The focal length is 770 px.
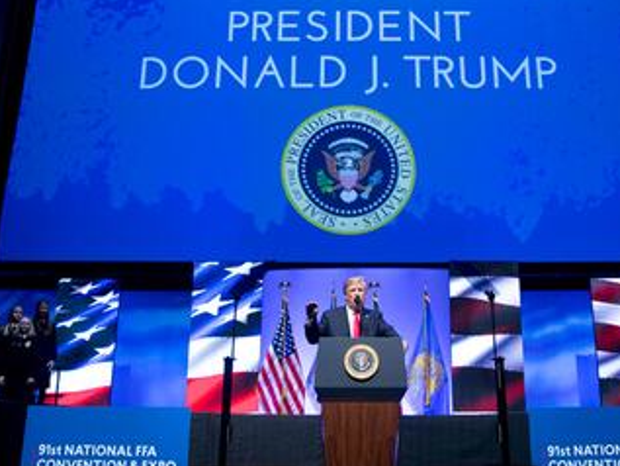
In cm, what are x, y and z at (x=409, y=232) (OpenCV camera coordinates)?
(94, -1, 720)

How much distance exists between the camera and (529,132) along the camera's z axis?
7.41 metres

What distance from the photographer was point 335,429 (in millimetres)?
4218

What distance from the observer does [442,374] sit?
743 centimetres

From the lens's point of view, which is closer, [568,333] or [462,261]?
[462,261]

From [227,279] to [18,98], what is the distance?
2.87 m

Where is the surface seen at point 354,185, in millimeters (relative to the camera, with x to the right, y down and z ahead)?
(436, -462, 7393)

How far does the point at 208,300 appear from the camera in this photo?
7.58 m

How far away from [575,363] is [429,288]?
2105mm

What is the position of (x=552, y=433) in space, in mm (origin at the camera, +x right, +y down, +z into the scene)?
(1184, 978, 3711)

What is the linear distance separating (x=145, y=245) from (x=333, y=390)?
3.62m

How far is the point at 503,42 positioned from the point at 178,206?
3.67 m

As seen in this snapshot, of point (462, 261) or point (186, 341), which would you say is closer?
point (462, 261)

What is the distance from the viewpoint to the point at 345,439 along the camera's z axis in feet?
13.9

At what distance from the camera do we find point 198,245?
733 centimetres

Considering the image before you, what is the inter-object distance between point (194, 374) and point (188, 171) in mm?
1951

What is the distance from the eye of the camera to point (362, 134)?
24.7 feet

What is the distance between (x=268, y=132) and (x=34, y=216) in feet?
7.72

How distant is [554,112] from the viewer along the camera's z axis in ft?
24.4

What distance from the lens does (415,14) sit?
795 centimetres
